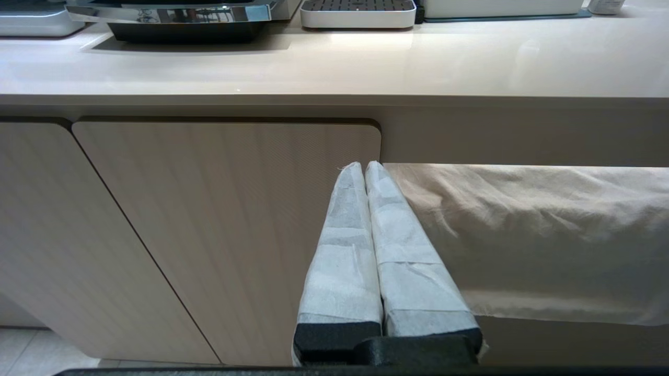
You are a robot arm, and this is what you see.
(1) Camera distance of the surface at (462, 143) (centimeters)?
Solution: About 43.7cm.
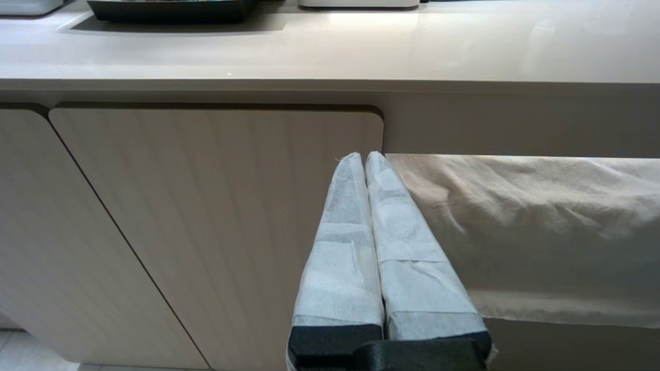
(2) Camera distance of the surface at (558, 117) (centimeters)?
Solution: About 40.6cm.
